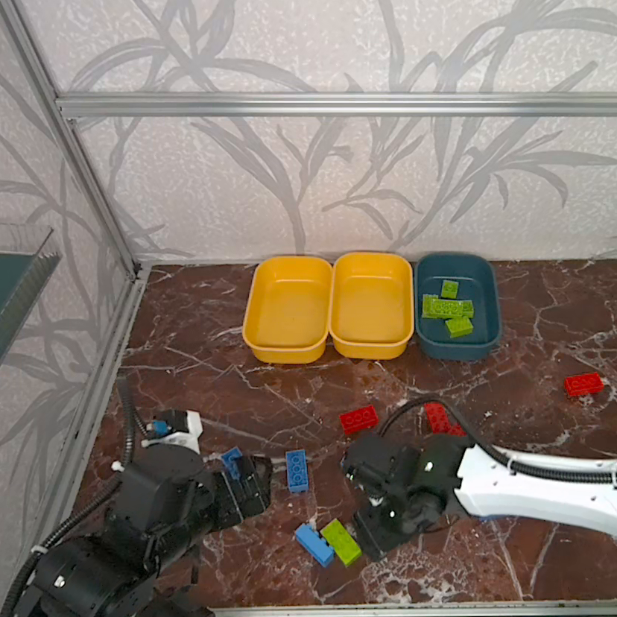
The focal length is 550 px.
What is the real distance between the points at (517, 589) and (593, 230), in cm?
77.1
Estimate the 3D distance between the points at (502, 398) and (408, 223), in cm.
42.7
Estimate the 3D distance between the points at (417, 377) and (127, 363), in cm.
56.6
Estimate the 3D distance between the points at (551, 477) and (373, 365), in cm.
57.8
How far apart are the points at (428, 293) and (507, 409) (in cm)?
29.1
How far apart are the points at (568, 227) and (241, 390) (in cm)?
77.9
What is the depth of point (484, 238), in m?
1.230
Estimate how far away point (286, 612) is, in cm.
80.2
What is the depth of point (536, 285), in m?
1.200
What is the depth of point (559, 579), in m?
0.818
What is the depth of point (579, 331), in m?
1.119
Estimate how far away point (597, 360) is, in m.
1.071
